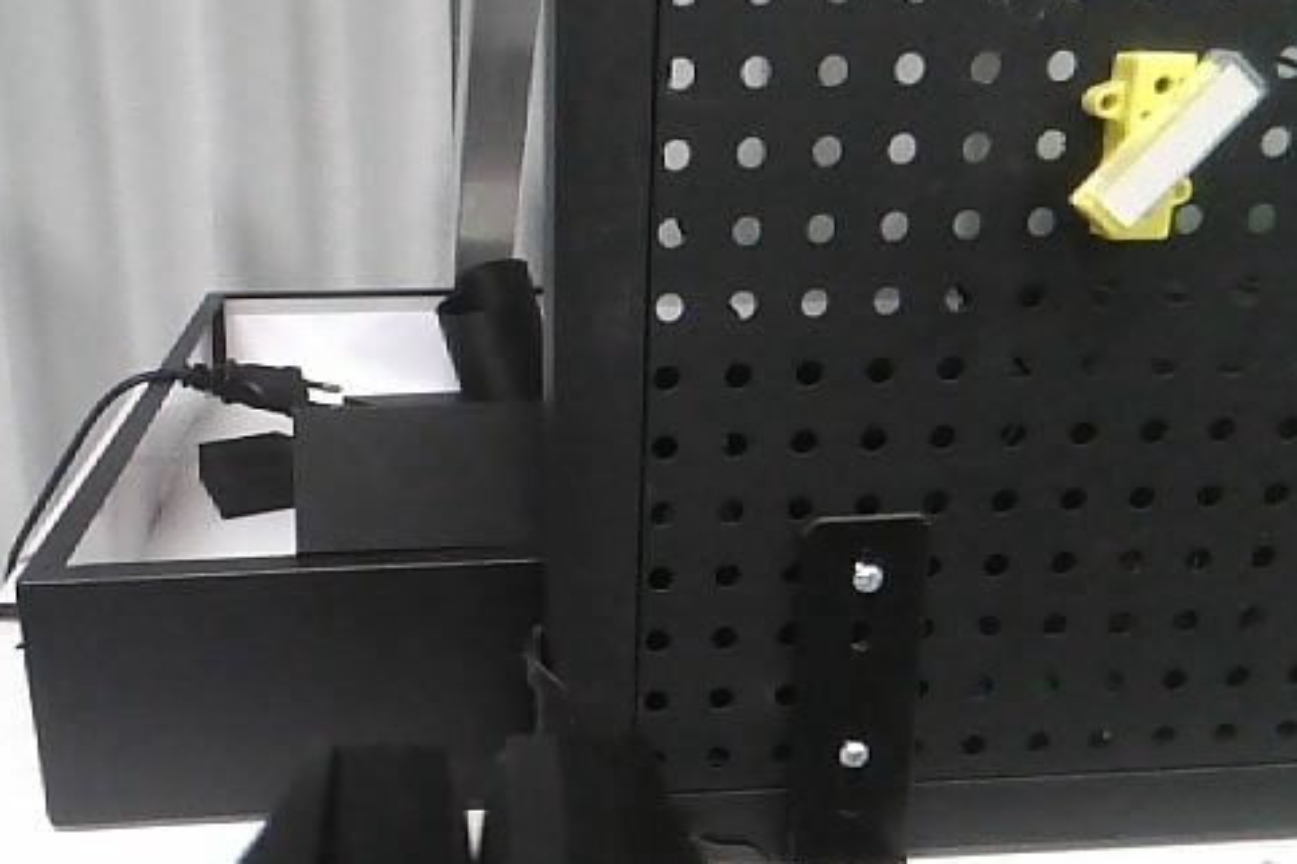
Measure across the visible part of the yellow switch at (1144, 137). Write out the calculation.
Physical size ≈ 4.1 cm
Opposite edges: (1088, 222), (1200, 55)
Apparent size = √((1200 − 1088)² + (222 − 55)²) = 201 px
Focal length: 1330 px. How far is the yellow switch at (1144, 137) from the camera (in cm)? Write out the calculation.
Distance = focal length × physical size ÷ apparent size = 1330 × 4.1 ÷ 201 = 27.1 cm
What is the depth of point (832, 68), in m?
0.277
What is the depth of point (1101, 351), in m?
0.300
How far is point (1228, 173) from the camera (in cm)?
28.9
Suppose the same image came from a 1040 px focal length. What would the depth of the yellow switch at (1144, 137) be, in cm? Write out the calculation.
Distance = focal length × physical size ÷ apparent size = 1040 × 4.1 ÷ 201 = 21.2 cm
